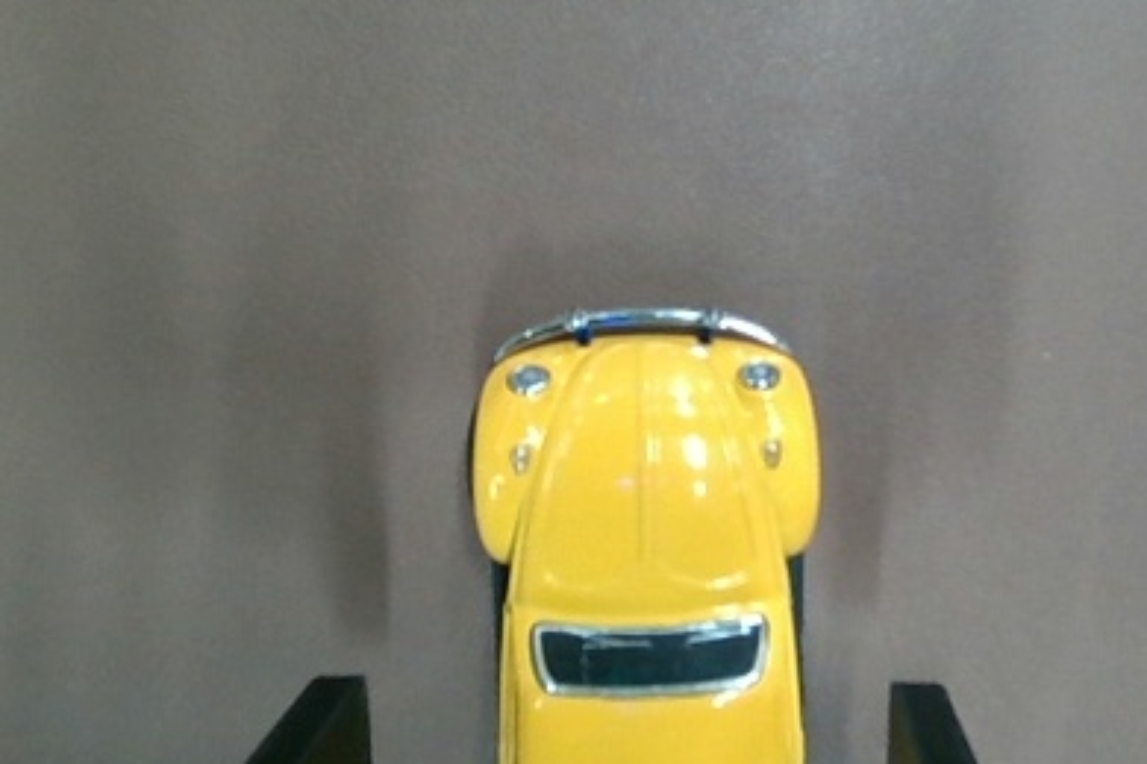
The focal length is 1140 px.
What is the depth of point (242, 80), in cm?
15.9
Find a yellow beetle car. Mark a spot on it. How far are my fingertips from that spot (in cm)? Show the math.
Where the fingertips would meet: at (638, 727), depth: about 16.4 cm
Yellow beetle car: at (642, 439), depth: about 14.7 cm
Forward = object depth - fingertip depth = 14.7 - 16.4 = -1.7 cm
Right of the fingertips: about 0.2 cm
Down from the fingertips: about -4.3 cm
Distance = sqrt(forward^2 + right^2 + down^2) = sqrt((-1.7)^2 + 0.2^2 + (-4.3)^2) = 4.6 cm
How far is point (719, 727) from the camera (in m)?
0.141
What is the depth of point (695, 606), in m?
0.144
